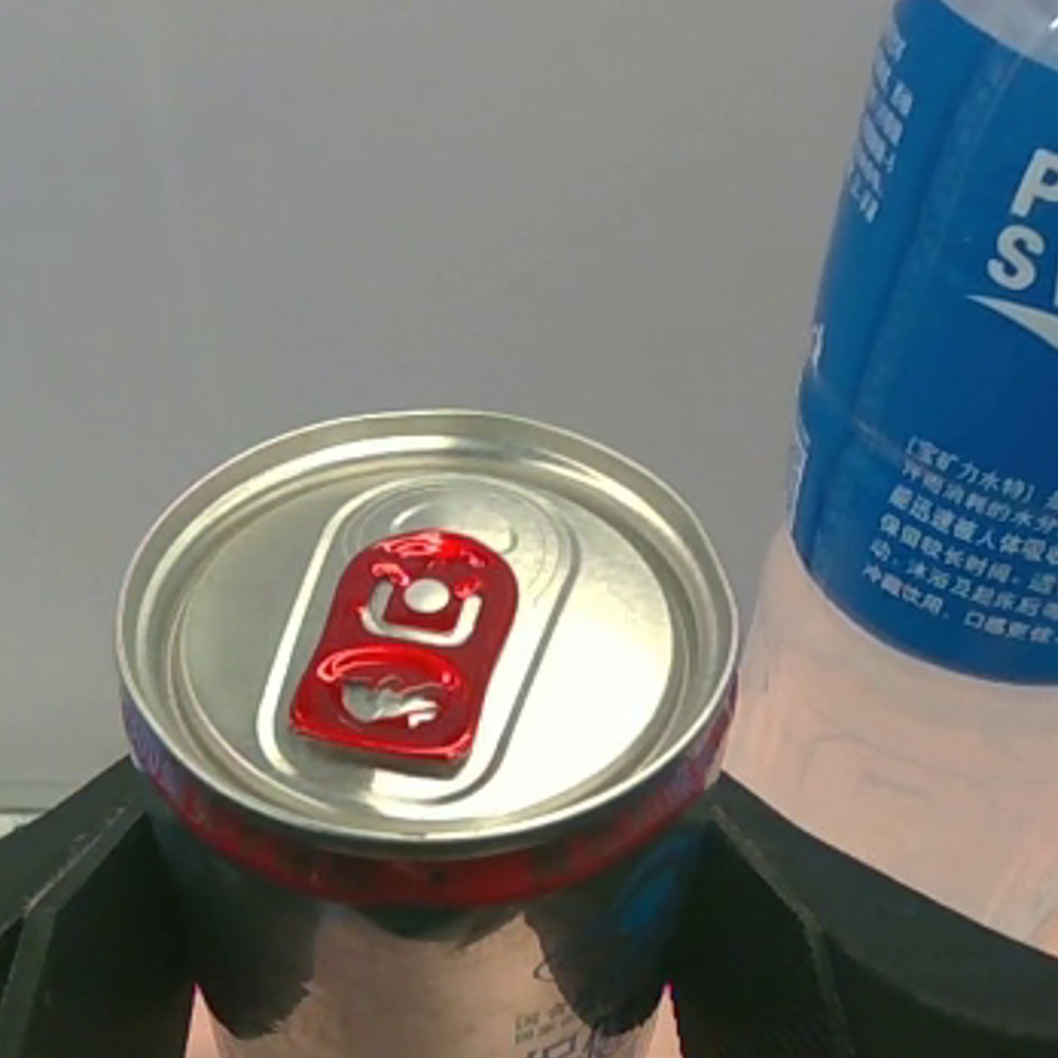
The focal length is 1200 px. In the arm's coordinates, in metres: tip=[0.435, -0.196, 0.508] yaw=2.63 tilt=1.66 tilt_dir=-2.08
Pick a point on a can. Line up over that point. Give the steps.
Can: pixel (431, 644)
Where the gripper would land: (425, 756)
Error right in the image ≈ 0.001 m
Error up in the image ≈ -0.026 m (measured in the arm's xy plane; from this camera angle, the point appears above the landing spot)
Image right, in the arm's axes = (cos(yaw), sin(yaw)) = (cos(2.63), sin(2.63)) = (-0.872, 0.490)
Image up, in the arm's axes = (-sin(yaw), cos(yaw)) = (-0.490, -0.872)
Move = error right × image right + error up × image up = 0.001 × (-0.872, 0.490) + (-0.026) × (-0.490, -0.872) = (0.012, 0.023) m
Goal = tip + move = (0.435, -0.196) + (0.012, 0.023) = (0.447, -0.173) m
Distance to move = √(0.012² + 0.023²) = 0.026 m
Lined up already (within 0.02 m)? 0.026 ≥ 0.02, so no
